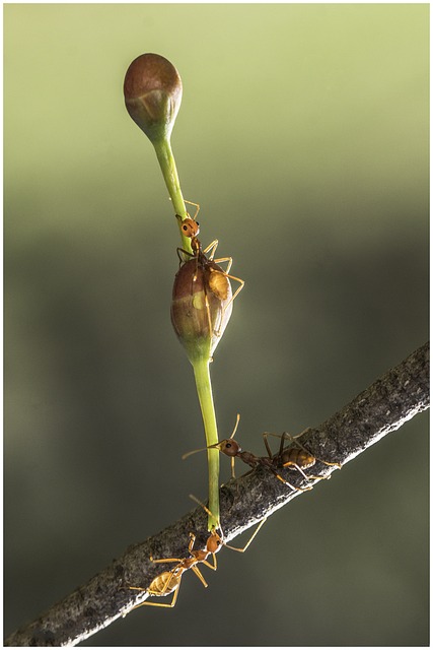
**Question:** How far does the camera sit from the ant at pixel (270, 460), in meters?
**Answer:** Somewhere near 0.092 m.

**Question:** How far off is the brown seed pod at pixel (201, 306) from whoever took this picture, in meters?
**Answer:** About 0.087 m from the camera.

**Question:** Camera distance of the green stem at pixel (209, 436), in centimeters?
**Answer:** Estimated at 8.8 cm.

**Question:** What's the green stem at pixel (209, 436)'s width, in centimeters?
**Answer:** Approximately 0.1 cm.

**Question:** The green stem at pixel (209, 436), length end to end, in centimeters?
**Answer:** Best guess, 1.4 cm.

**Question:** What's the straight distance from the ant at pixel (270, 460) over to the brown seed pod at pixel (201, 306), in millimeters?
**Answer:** Somewhere around 15 mm.

